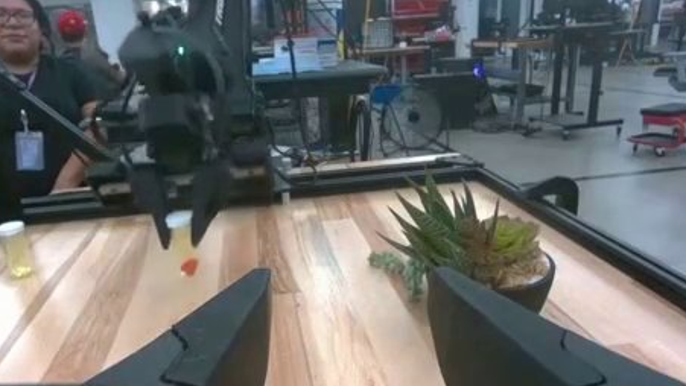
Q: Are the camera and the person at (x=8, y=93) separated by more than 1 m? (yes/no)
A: No.
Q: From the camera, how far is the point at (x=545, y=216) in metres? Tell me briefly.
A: Approximately 0.66 m.
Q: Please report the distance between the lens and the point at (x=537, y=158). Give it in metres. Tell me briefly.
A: 3.63 m.
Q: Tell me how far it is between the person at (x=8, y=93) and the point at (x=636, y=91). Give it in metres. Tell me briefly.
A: That's roughly 4.96 m.
